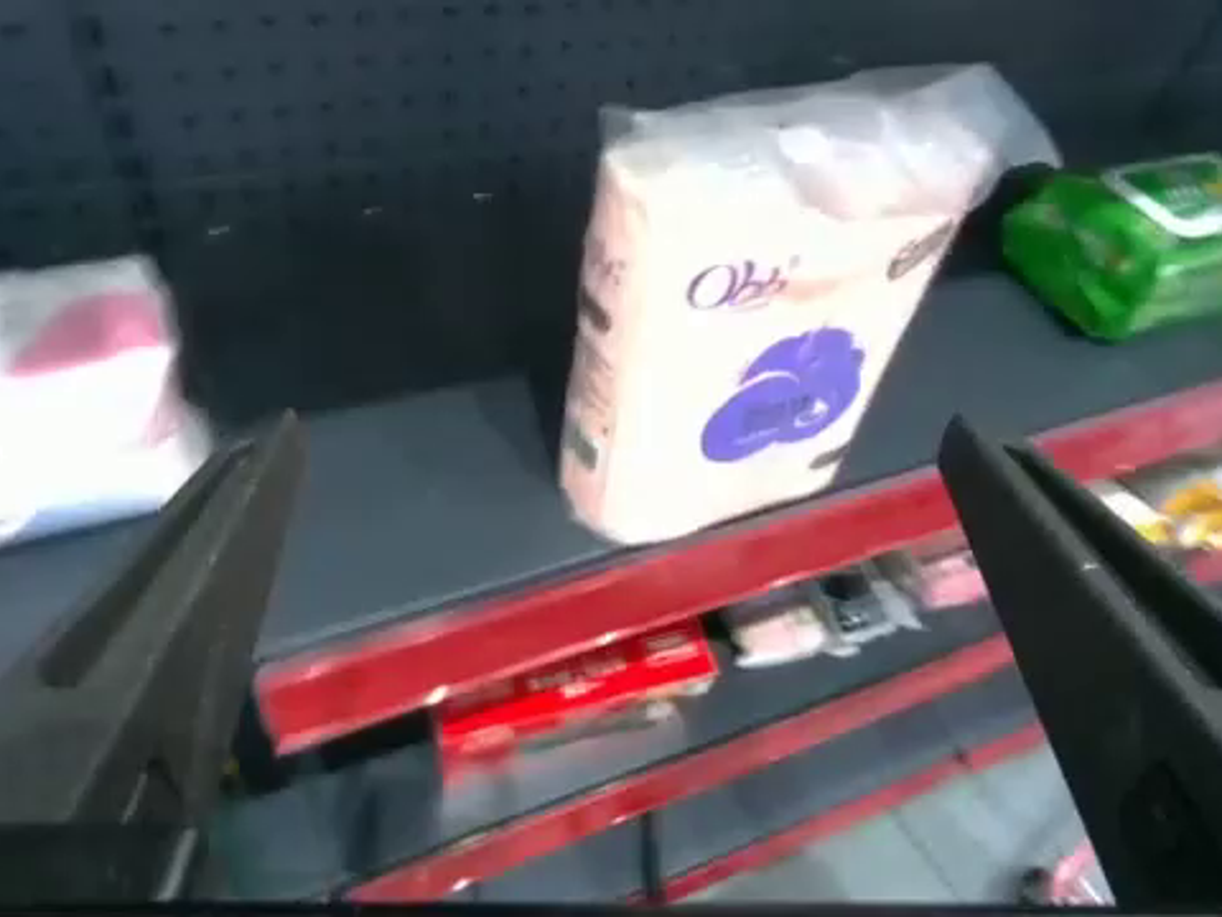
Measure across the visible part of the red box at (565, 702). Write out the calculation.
Physical span ≈ 23.7 cm
Opposite edges: (442, 744), (710, 654)
Span in pixels = √((710 − 442)² + (744 − 654)²) = 283 px
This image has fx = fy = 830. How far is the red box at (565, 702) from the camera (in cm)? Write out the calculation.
Distance = focal length × physical span / span in pixels = 830 × 23.7 / 283 = 69.5 cm
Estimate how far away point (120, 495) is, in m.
0.366
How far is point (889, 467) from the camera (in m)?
0.458
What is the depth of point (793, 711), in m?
0.821
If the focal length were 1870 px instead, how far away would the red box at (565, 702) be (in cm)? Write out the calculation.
Distance = focal length × physical span / span in pixels = 1870 × 23.7 / 283 = 156.6 cm
